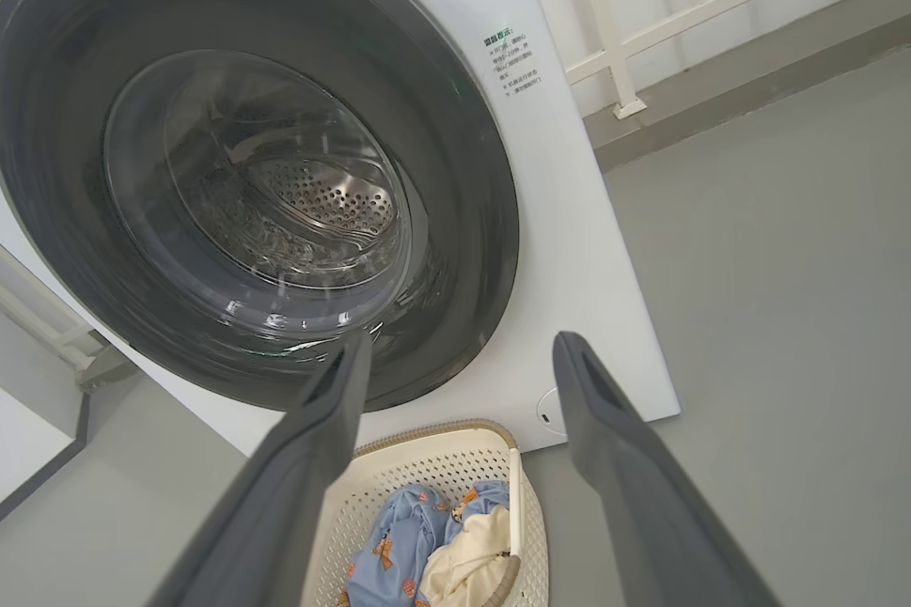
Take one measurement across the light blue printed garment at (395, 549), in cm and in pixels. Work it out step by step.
True size ≈ 7.4 cm
Opposite edges: (370, 537), (425, 564)
Size in the image = √((425 - 370)² + (564 - 537)²) = 61 px
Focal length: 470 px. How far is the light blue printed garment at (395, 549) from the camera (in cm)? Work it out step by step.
Depth = focal length · true size / size in the image = 470 · 7.4 / 61 = 57.0 cm
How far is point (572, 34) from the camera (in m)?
1.103
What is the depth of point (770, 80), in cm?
103.3
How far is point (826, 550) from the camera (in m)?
0.402
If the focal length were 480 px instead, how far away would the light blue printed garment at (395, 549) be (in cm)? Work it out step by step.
Depth = focal length · true size / size in the image = 480 · 7.4 / 61 = 58.2 cm
